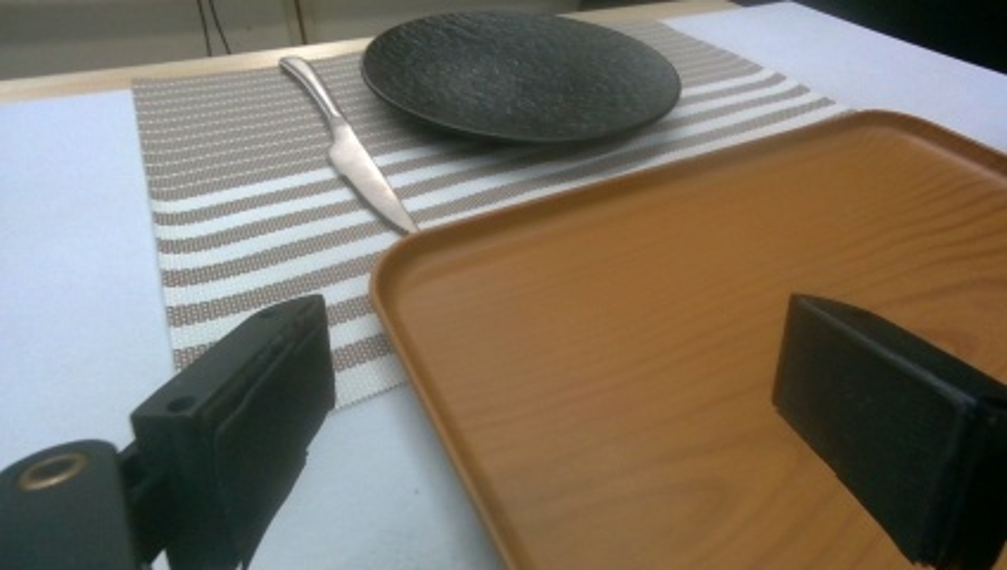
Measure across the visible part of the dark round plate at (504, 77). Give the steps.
Real span ≈ 20.0 cm
Edge pixels: (364, 77), (678, 77)
Span in the image = 678 - 364 = 314 px
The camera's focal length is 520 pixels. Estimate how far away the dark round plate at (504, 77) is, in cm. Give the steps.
Depth = focal length * real span / span in the image = 520 * 20.0 / 314 = 33.1 cm
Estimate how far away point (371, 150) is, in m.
0.291
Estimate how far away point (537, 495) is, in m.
0.153
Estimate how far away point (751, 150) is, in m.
0.300
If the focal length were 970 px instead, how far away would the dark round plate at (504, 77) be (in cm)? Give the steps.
Depth = focal length * real span / span in the image = 970 * 20.0 / 314 = 61.8 cm
